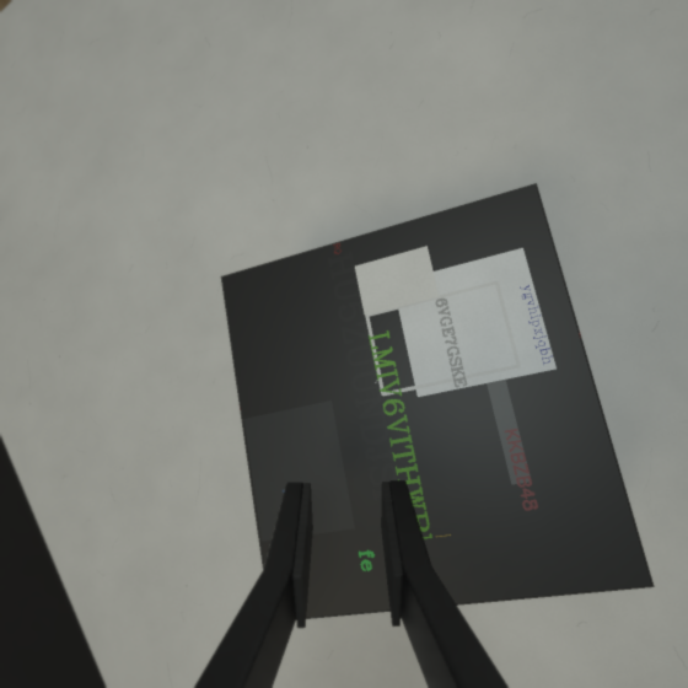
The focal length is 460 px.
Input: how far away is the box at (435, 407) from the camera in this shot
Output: About 6.1 in
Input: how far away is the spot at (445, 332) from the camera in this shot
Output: About 6.2 in
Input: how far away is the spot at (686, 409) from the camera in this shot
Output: About 7.4 in
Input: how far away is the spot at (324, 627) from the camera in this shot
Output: About 8.5 in
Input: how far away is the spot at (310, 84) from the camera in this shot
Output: About 10.2 in
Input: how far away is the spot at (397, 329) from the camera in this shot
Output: About 6.4 in
